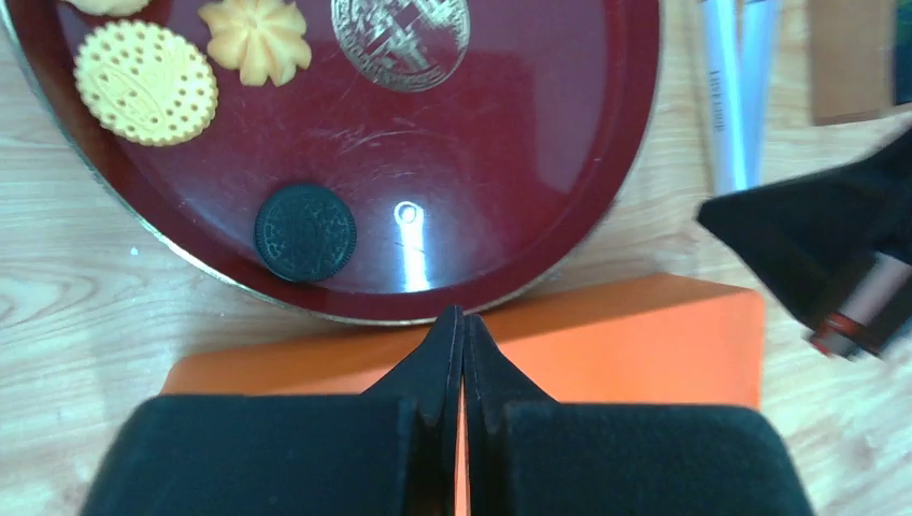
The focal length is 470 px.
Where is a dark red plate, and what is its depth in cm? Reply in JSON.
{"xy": [460, 115], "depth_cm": 25.1}
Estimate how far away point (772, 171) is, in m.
0.361
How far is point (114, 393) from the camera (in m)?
0.207
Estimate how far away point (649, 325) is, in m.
0.233
